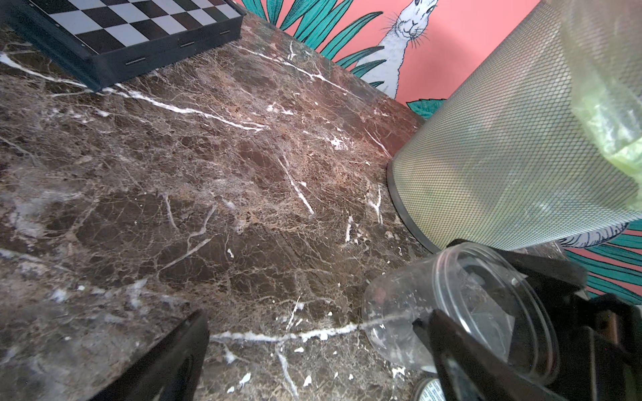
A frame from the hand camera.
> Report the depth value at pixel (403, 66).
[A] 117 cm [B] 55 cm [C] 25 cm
B
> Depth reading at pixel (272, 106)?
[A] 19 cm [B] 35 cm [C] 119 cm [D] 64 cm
B
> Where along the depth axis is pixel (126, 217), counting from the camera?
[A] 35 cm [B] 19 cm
B
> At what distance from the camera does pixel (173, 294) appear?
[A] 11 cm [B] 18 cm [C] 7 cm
B
